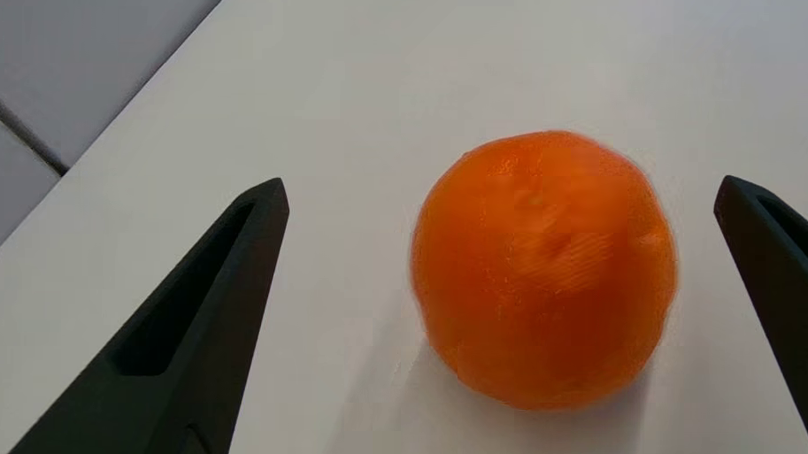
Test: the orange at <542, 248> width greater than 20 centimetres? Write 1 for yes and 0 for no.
0
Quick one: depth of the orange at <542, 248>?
13 centimetres
